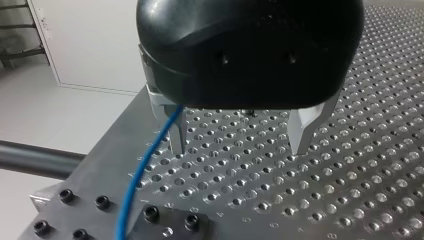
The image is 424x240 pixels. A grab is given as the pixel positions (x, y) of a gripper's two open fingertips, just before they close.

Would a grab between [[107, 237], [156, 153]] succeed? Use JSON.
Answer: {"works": true}

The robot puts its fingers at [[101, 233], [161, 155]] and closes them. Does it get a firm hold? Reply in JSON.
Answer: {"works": true}

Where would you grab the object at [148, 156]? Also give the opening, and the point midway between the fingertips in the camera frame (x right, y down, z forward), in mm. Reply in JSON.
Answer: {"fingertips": [[101, 220], [166, 157]], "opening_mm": 76, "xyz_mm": [-62, 48, 246]}

